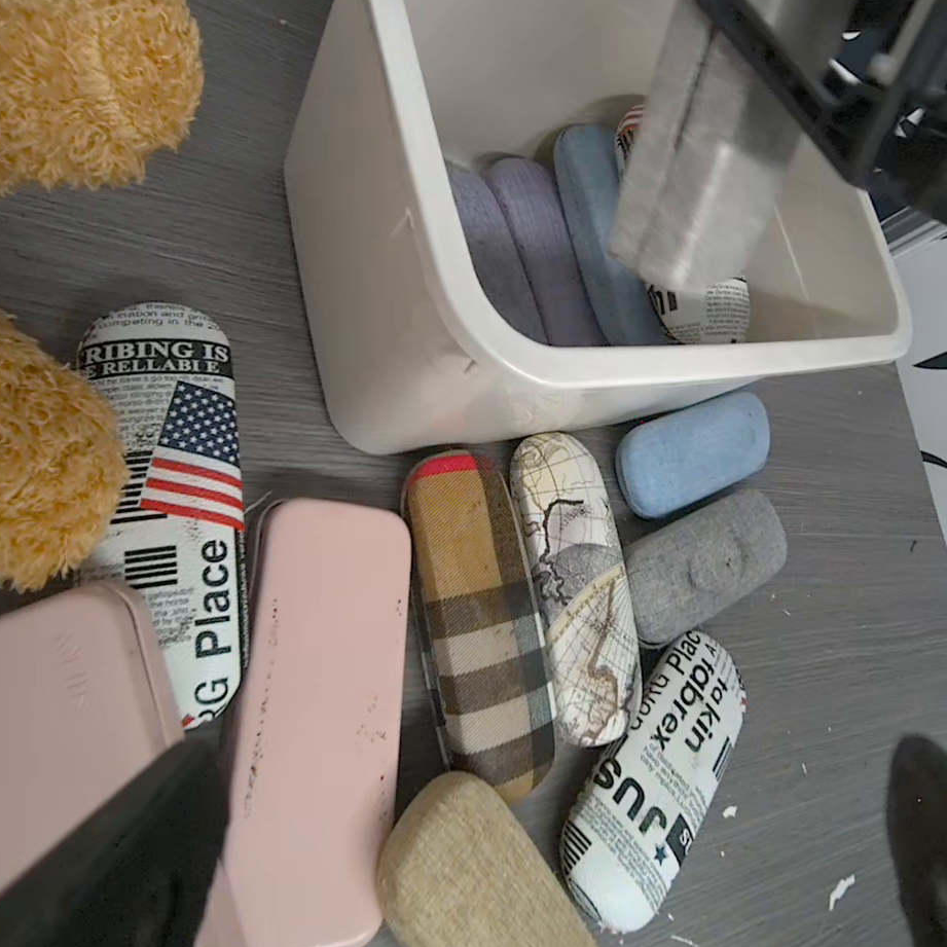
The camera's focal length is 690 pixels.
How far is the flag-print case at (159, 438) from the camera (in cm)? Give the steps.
Physical size ≈ 13.9 cm
Edge pixels: (156, 302), (165, 662)
Size in pixels = √((165 − 156)² + (662 − 302)²) = 360 px
Distance = focal length × physical size / size in pixels = 690 × 13.9 / 360 = 26.6 cm
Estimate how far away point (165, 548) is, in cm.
26.8
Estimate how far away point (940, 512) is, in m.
0.80
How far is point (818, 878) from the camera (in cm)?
46.1
